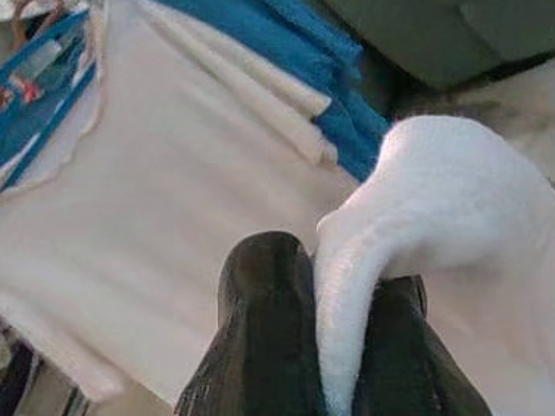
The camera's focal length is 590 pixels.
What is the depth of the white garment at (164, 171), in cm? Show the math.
True size ≈ 44.7 cm
Opposite edges: (26, 339), (259, 58)
Apparent size = √((259 - 26)² + (339 - 58)²) = 365 px
Distance = focal length × true size / apparent size = 590 × 44.7 / 365 = 72.3 cm
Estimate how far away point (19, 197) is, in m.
0.678
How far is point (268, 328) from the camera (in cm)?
6.6
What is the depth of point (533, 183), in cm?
9.0
